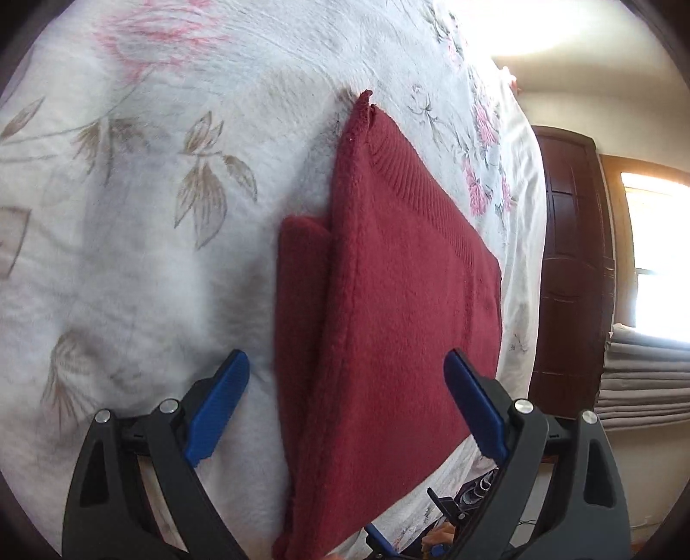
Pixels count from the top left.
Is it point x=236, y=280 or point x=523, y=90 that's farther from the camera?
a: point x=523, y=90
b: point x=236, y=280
a
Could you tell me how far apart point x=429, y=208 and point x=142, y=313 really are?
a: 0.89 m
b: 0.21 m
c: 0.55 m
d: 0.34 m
b
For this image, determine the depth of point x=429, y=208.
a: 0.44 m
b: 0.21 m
b
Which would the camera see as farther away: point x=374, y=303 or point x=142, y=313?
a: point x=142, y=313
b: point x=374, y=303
b
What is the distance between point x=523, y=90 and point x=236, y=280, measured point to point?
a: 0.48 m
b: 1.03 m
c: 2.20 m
c
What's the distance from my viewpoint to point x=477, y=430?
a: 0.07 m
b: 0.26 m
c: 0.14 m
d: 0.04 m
a
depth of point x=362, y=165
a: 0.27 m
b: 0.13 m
b
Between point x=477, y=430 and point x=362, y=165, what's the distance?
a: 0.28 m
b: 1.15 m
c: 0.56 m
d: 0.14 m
d
